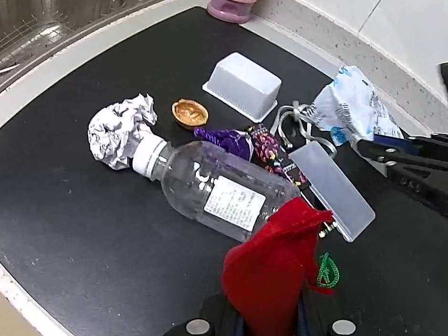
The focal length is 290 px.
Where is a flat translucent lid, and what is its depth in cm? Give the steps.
Pixel: (334, 191)
Edges: (303, 146), (363, 230)
Apparent size = √((363 - 303)² + (230 - 146)²) = 103 px
Actual size ≈ 10.7 cm
Depth = focal length · actual size / apparent size = 290 · 10.7 / 103 = 30.1 cm
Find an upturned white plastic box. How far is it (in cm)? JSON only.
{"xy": [243, 84], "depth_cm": 29.3}
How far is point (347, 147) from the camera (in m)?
0.35
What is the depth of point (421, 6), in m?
0.34
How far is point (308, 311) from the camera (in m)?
0.08
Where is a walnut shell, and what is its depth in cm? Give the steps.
Pixel: (191, 113)
Edges: (174, 118), (205, 108)
Apparent size = √((205 - 174)² + (118 - 108)²) = 33 px
Actual size ≈ 3.2 cm
Depth = focal length · actual size / apparent size = 290 · 3.2 / 33 = 28.1 cm
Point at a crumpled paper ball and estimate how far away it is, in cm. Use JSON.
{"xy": [119, 129], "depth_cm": 20.8}
